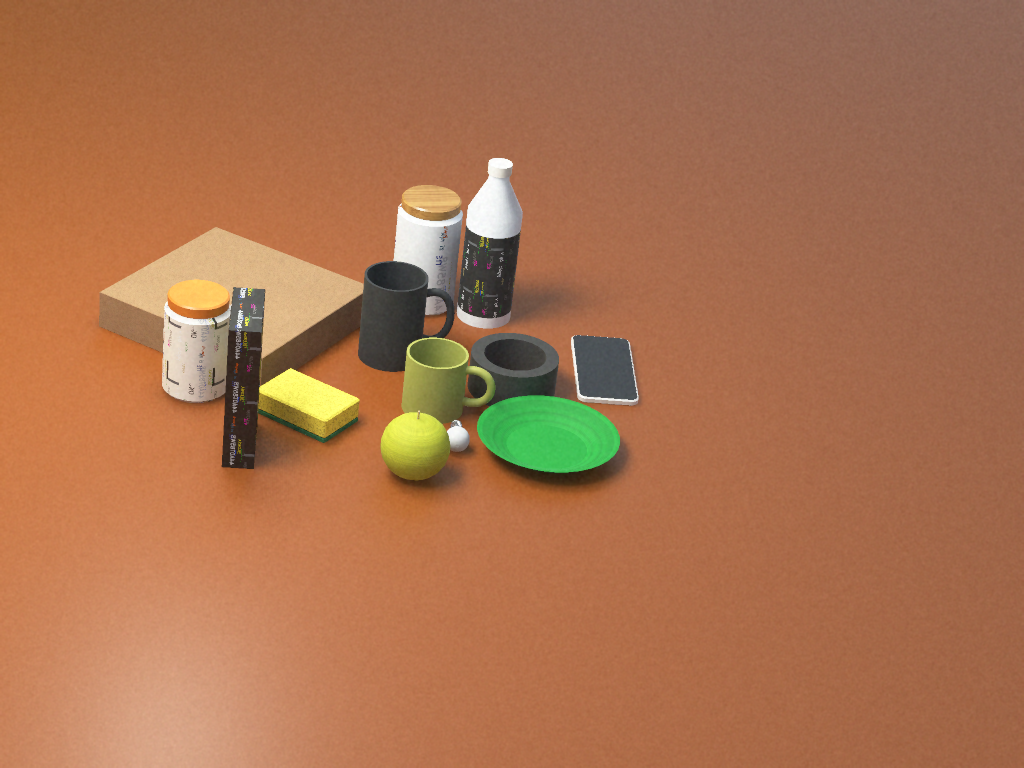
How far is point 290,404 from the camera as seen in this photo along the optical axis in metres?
2.674

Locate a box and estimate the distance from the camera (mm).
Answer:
(243, 377), 2542 mm

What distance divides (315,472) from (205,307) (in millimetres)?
231

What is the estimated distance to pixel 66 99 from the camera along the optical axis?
3403mm

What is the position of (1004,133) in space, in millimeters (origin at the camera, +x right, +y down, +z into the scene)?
(783, -398, 3668)

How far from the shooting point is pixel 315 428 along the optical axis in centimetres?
266.4

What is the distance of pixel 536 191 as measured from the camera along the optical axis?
3.304 meters

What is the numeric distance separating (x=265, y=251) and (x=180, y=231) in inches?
7.27

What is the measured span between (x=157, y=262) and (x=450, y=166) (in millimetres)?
595

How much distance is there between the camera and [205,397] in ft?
8.878

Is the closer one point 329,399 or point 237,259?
point 329,399

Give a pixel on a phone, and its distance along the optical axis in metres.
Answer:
(604, 370), 2.866 metres

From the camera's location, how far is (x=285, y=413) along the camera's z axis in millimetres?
2682

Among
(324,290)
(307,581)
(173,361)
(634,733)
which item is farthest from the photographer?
(324,290)

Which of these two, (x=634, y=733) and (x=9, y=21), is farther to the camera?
(x=9, y=21)

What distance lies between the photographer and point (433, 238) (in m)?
2.889

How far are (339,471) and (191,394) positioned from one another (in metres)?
0.215

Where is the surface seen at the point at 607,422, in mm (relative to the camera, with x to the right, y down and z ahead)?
(113, 46, 2732)

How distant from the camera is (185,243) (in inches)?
120.25
